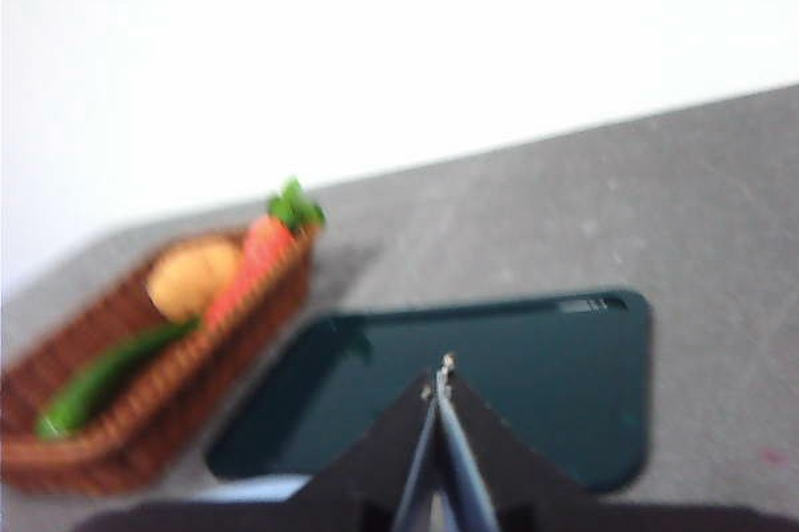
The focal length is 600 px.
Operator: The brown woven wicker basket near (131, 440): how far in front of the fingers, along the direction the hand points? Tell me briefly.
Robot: Roughly 0.184 metres.
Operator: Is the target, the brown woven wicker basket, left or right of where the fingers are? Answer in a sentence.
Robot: That's left.
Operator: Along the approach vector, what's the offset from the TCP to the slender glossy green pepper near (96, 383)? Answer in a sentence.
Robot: That'd be 0.279 metres.
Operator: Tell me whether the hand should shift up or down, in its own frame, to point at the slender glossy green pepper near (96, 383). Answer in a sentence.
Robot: You'd move down.
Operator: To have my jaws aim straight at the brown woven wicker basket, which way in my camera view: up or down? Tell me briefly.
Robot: Down in the wrist-cam view.
